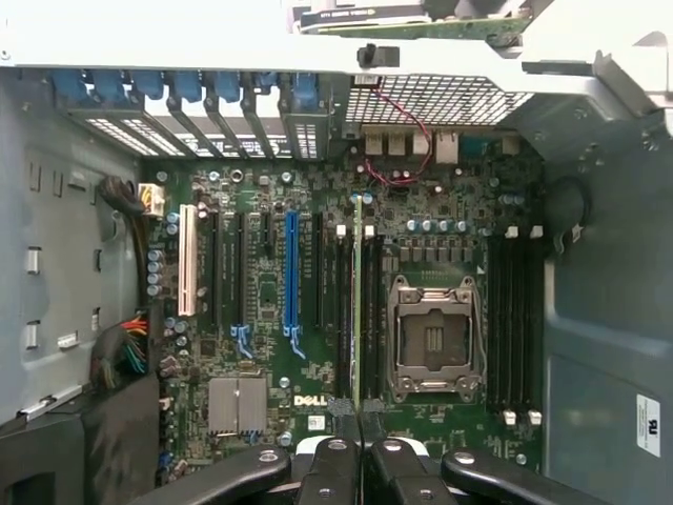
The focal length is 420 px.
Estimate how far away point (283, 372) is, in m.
0.333
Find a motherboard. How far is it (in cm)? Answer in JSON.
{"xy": [317, 283], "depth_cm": 33.3}
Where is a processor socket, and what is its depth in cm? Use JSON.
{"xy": [435, 344], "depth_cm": 33.5}
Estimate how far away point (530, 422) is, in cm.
32.5
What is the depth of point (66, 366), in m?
0.238
